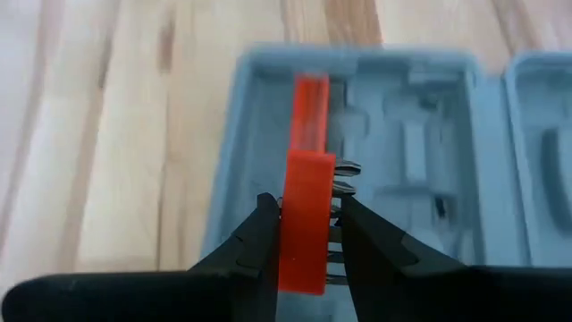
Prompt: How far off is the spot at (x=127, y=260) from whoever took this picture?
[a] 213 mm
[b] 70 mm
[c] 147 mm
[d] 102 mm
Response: c

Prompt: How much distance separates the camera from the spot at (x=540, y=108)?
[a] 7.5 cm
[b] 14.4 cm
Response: b

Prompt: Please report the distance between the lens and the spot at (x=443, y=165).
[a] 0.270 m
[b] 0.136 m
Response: b

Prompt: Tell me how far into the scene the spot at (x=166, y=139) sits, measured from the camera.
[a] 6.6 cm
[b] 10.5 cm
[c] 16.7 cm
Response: c

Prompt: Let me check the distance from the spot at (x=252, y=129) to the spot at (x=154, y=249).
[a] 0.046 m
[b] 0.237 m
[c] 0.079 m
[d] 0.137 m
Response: c

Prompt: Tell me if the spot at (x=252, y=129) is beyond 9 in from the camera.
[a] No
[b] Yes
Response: a

